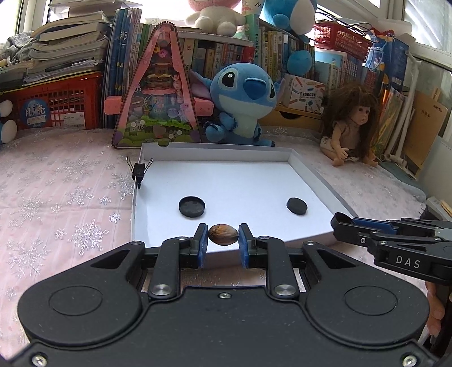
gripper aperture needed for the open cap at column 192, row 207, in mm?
I'd estimate 34 millimetres.

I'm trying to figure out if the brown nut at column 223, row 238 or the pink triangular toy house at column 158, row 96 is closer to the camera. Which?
the brown nut

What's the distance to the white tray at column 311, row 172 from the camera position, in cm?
37.9 centimetres from the camera.

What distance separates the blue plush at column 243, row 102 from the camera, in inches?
It's about 15.7 inches away.

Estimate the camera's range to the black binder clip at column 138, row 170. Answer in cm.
Maybe 26.6 centimetres.

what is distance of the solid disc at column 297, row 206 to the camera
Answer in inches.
About 12.0 inches.

